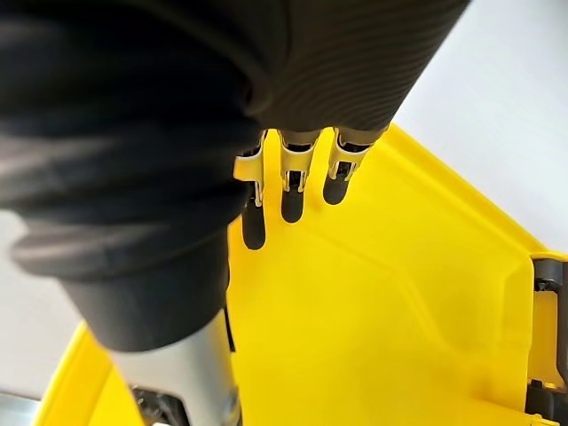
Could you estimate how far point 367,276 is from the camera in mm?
224

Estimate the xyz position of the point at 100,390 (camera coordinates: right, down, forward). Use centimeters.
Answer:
(-9.1, 8.6, 13.8)

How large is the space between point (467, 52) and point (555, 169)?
0.567 feet

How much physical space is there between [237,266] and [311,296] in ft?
0.21

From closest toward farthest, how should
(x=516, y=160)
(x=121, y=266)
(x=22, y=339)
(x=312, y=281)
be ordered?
(x=121, y=266) → (x=22, y=339) → (x=312, y=281) → (x=516, y=160)

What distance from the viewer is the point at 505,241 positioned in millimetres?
265

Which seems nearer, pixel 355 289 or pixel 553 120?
pixel 355 289

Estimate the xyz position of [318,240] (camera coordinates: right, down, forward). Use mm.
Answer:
(32, 13, 203)

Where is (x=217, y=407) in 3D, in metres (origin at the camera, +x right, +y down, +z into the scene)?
(-0.015, 0.047, 0.069)

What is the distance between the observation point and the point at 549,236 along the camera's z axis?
286mm

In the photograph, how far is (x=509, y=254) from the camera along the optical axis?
0.875 ft

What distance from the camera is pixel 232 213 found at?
58mm

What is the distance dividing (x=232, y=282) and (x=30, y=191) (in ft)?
0.44

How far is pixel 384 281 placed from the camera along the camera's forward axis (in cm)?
23.1

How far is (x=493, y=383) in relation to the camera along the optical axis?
23.5 cm

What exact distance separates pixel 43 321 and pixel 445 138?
1.079ft

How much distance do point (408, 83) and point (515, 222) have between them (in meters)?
0.27

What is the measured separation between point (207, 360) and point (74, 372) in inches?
4.22

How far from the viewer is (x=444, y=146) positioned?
0.810 feet

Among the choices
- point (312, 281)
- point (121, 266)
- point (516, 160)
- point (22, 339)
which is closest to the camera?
point (121, 266)

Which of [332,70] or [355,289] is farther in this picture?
[355,289]

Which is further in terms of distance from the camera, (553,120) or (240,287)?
(553,120)

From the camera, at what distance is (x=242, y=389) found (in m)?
0.17
